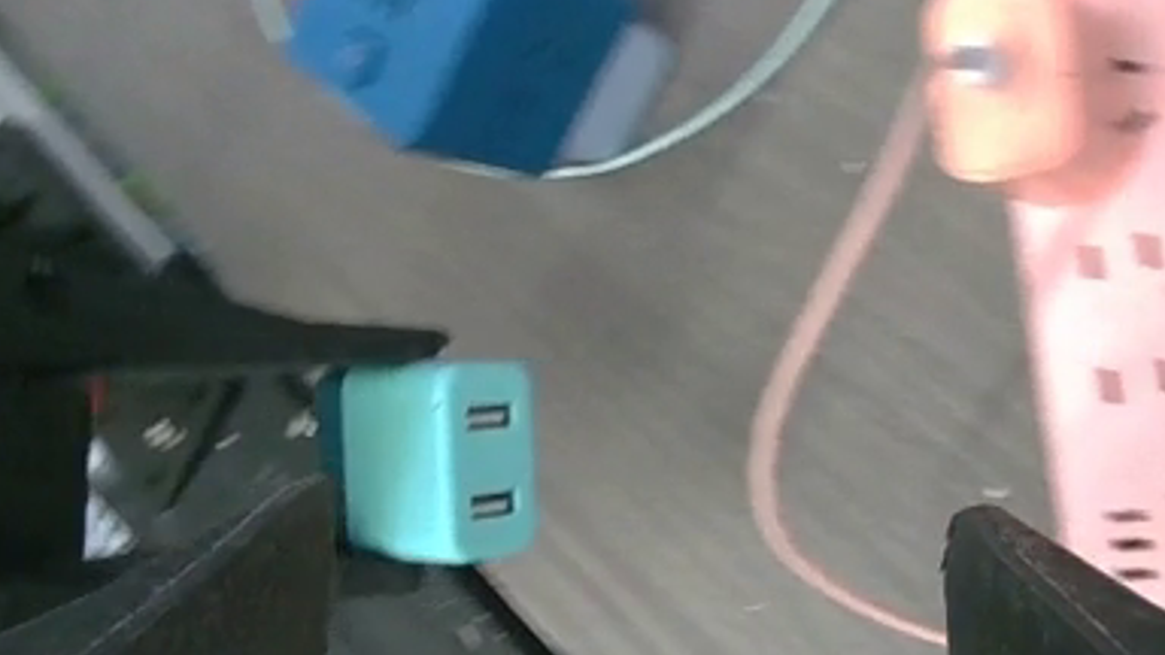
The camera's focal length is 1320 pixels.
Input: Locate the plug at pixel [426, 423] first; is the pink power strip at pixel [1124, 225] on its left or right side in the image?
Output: right
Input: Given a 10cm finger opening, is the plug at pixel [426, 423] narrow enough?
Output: yes
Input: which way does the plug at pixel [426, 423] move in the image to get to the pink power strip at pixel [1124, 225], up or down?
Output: up
